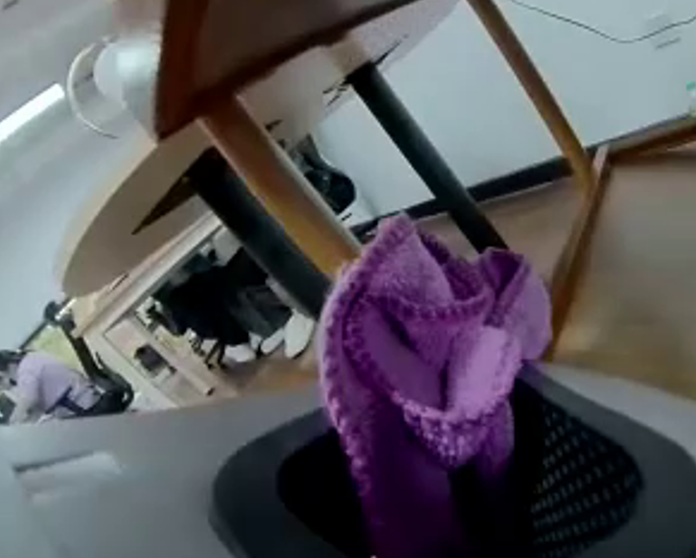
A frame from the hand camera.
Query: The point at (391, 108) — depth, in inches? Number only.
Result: 28.4
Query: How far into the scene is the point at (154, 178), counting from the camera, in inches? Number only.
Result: 16.0
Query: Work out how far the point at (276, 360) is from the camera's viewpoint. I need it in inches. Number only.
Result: 78.1
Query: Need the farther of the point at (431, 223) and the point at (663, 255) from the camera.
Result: point at (431, 223)
